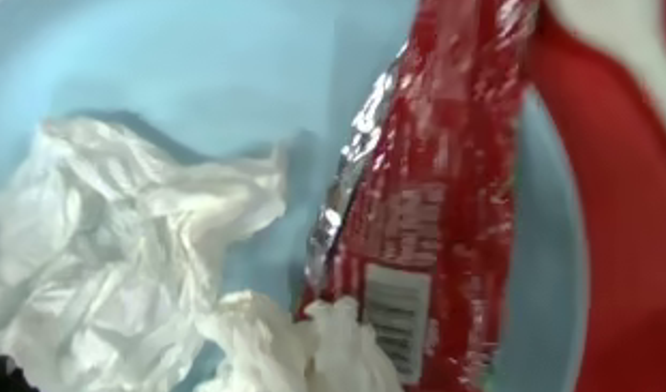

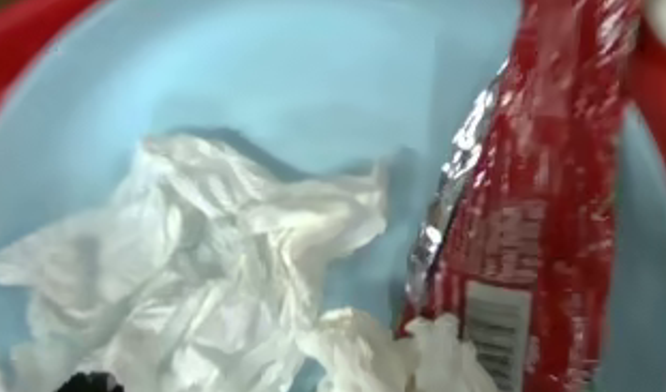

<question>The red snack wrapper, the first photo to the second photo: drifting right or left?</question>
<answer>Right</answer>
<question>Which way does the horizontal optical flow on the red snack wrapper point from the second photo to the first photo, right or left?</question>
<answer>Left</answer>
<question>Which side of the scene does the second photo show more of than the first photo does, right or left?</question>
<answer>Left</answer>
